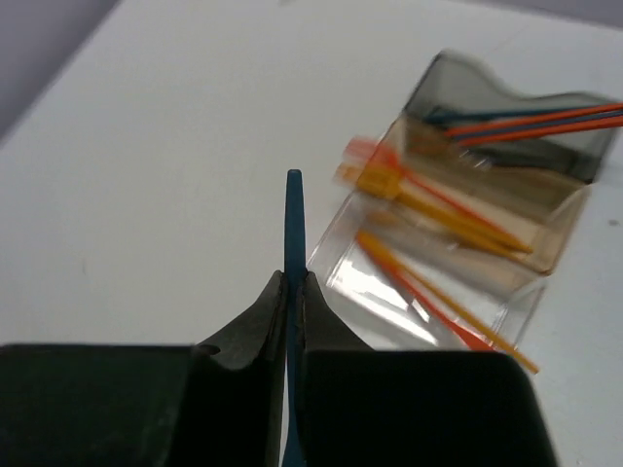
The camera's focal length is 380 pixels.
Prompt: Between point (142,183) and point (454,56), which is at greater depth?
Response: That would be point (142,183).

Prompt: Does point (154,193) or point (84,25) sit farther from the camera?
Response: point (84,25)

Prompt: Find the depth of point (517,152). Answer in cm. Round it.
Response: Maybe 33 centimetres.

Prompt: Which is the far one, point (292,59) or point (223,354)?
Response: Point (292,59) is the farther one.

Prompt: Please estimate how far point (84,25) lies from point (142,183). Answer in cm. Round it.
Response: Around 35 centimetres, point to point.

